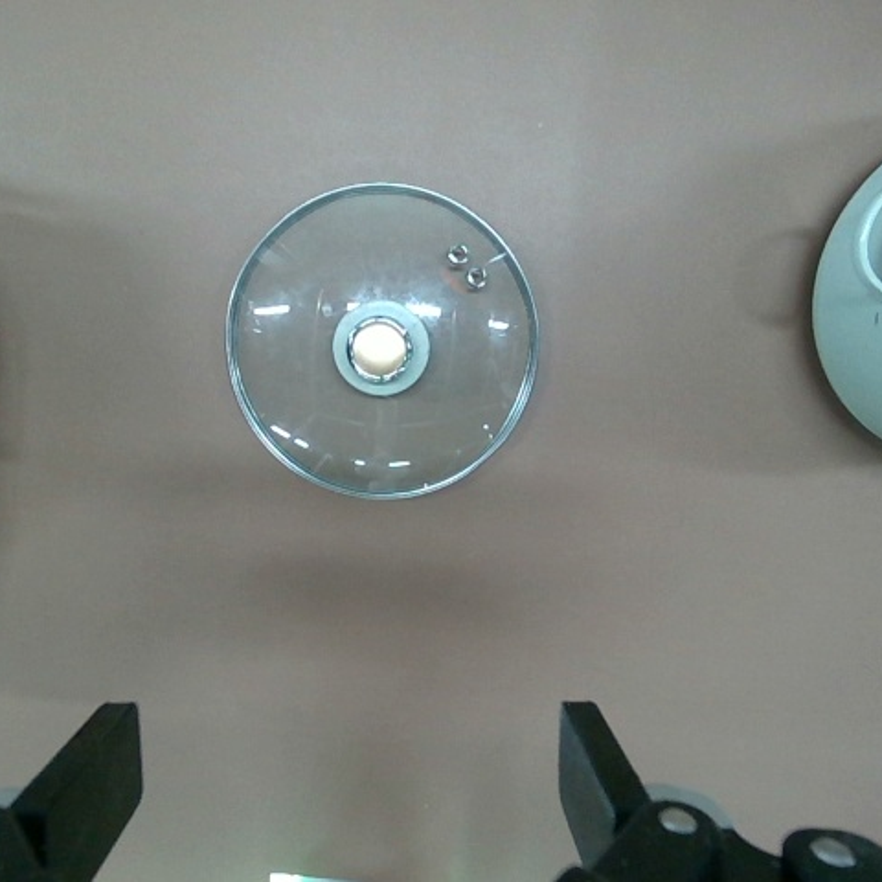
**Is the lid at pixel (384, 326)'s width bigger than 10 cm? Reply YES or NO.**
YES

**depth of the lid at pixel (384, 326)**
50.7 cm

